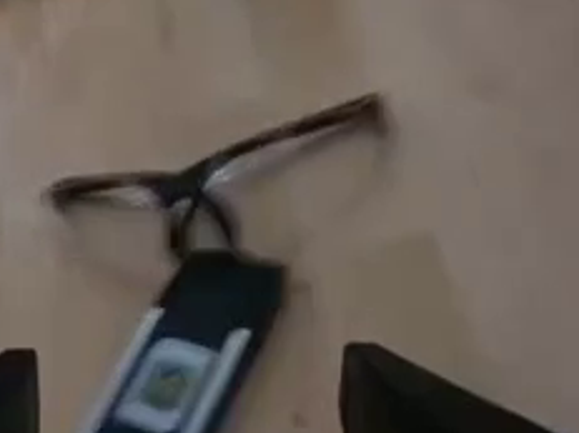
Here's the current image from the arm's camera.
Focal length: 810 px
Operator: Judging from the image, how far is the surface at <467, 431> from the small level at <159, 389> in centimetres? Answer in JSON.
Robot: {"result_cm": 19.7}
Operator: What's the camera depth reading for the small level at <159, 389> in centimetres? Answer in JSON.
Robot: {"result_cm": 26.7}
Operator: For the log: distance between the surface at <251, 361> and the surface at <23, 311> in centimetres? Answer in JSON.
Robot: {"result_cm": 11.0}
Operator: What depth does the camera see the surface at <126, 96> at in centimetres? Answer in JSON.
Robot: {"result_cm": 39.8}
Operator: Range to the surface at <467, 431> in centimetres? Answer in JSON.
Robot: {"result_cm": 8.3}
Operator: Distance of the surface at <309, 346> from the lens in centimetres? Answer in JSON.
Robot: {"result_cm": 28.0}
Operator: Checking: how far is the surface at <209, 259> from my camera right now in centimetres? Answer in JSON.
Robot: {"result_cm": 30.2}
